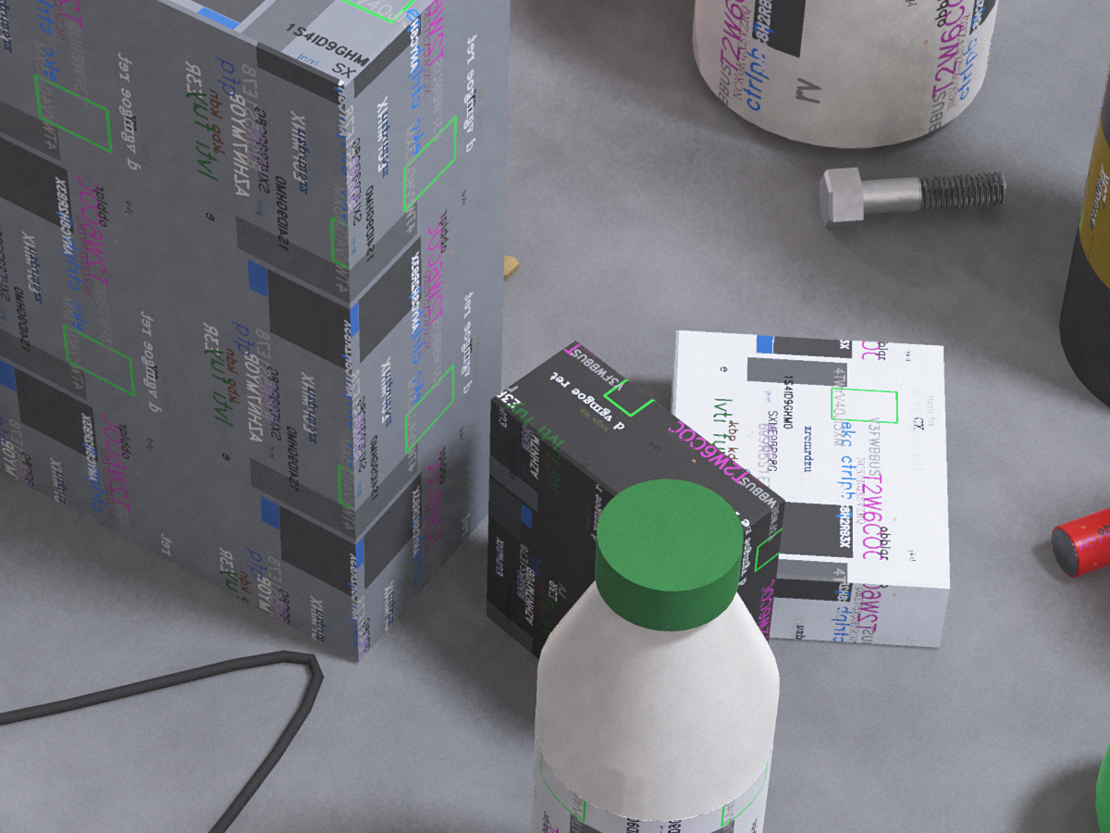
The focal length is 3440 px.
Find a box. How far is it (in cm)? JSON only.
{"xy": [835, 473], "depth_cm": 89.2}
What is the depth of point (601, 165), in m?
1.004
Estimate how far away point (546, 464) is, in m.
0.824
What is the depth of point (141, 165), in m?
0.791
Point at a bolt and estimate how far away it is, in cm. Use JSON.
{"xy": [901, 194], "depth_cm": 98.3}
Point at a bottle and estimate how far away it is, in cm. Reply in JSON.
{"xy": [657, 679], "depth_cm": 71.2}
